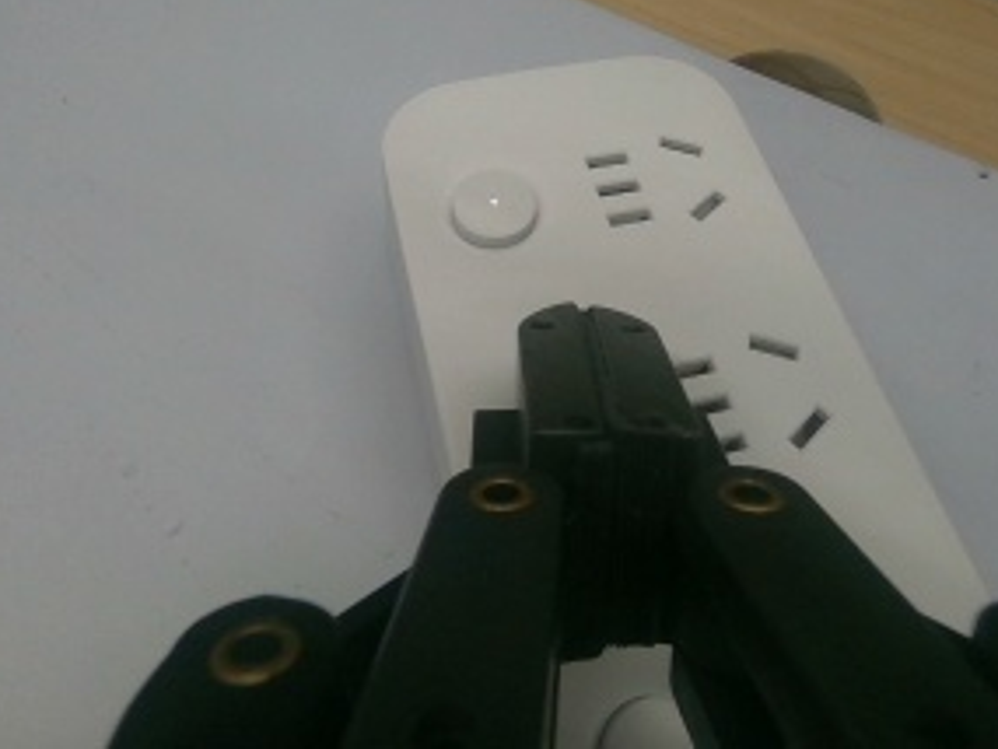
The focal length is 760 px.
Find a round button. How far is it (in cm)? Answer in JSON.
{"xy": [495, 208], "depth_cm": 12.6}
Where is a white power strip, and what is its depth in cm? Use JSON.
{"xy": [635, 260], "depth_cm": 12.6}
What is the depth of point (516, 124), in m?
0.138
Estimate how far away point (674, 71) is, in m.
0.147
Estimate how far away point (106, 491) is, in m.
0.131
